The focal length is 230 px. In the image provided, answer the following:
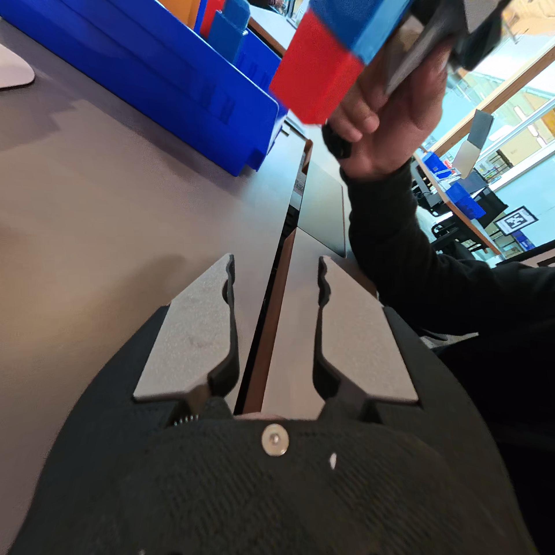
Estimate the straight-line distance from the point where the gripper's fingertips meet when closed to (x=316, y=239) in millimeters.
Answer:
204

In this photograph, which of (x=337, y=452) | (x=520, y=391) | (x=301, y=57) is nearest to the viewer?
(x=337, y=452)

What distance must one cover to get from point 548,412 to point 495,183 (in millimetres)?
5256

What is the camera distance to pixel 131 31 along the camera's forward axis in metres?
0.214

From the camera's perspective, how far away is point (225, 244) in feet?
0.777

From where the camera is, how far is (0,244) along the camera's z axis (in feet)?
0.447

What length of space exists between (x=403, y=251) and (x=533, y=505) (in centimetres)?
31.3

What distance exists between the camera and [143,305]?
0.163m

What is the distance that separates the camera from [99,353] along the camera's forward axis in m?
0.136

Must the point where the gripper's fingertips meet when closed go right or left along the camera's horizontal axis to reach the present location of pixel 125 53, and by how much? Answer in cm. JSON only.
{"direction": "left", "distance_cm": 14.8}

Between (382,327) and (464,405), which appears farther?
(382,327)

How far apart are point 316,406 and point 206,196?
0.774 feet

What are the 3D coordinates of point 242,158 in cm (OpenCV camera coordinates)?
(-4.4, -14.7, 28.8)

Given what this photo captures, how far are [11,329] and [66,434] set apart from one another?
112 mm

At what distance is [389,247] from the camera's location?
33.7cm

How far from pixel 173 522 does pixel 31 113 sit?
0.298 meters

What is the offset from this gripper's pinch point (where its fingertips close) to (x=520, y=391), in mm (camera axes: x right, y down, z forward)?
(313, 161, 147)

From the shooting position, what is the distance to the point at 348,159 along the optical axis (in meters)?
0.250

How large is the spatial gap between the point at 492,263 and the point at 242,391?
14.616ft

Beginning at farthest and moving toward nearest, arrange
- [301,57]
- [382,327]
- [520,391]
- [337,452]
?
[520,391]
[301,57]
[382,327]
[337,452]

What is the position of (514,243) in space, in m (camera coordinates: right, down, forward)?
(3.565, -0.510, 3.500)

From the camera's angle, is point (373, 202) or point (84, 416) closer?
point (84, 416)

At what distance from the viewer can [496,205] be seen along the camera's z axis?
2.545 metres

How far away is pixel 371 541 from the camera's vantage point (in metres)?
0.038

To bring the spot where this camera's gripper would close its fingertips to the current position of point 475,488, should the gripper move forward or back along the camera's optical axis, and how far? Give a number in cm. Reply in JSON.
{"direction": "back", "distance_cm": 10.6}

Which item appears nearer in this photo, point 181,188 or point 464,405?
point 464,405

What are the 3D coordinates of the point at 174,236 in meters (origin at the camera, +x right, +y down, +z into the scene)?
(-0.092, -0.037, 0.207)
